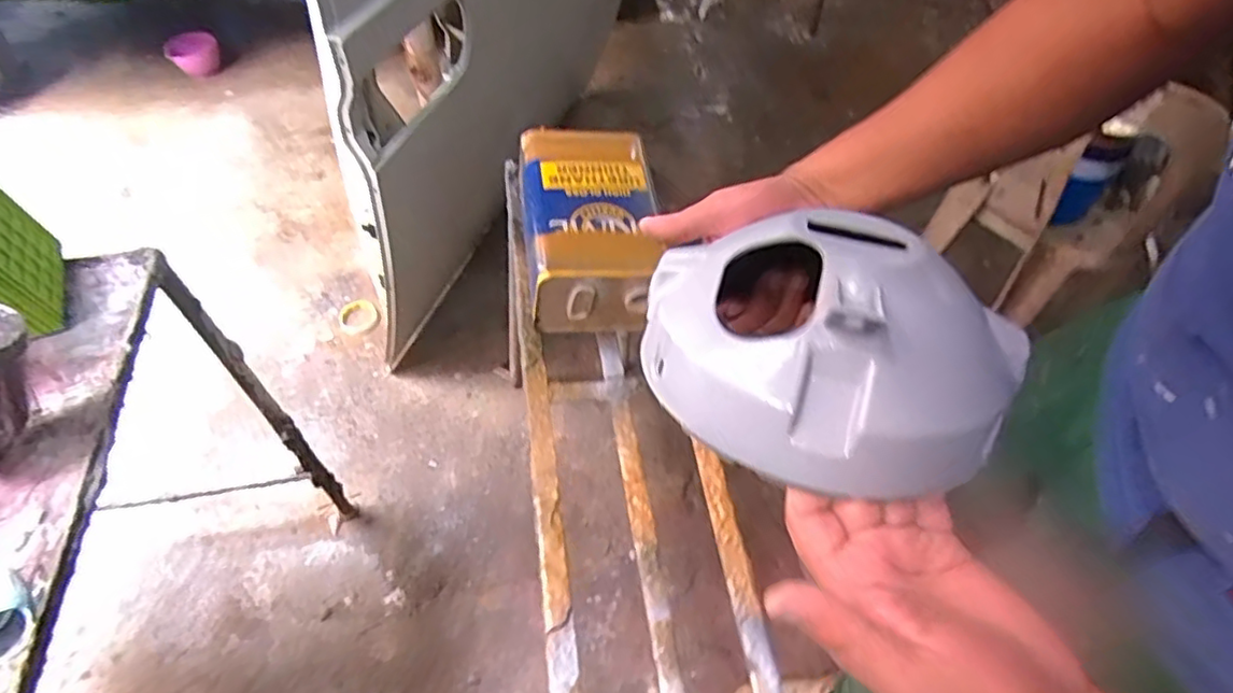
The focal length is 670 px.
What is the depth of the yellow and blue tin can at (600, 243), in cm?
86.5
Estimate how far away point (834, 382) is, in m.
0.299
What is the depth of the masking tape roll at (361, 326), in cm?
156.3
